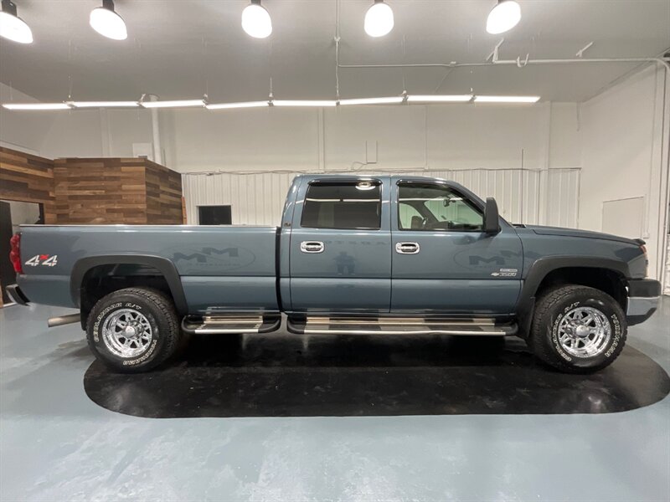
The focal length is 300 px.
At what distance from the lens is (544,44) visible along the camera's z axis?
531cm

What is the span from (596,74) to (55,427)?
9905mm

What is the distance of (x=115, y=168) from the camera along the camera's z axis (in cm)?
644

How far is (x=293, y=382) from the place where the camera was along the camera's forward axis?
264cm

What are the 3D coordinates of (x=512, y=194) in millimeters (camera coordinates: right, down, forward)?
(4642, -1475, 7773)

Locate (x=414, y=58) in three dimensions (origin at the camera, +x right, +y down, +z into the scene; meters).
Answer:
(1.53, -3.70, 5.71)

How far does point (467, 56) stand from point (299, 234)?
544 centimetres

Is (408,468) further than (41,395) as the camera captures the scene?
No

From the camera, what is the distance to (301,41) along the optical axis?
16.8 feet

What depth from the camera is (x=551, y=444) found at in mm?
1889

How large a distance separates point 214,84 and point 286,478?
7406 millimetres

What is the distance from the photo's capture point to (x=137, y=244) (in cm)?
267

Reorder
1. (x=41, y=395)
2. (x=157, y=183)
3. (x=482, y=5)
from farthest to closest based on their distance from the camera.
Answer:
1. (x=157, y=183)
2. (x=482, y=5)
3. (x=41, y=395)

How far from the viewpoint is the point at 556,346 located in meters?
2.68

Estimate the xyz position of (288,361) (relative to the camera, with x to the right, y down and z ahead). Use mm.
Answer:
(-477, 1130, 3057)

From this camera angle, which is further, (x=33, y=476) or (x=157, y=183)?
(x=157, y=183)

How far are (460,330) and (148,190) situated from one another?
6874 millimetres

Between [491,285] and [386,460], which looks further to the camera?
[491,285]

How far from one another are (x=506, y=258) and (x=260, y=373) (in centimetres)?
250

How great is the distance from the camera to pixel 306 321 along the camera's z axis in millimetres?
2820

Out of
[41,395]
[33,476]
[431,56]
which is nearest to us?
[33,476]

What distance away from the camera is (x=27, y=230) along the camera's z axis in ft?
8.89

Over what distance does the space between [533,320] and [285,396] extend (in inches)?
91.0
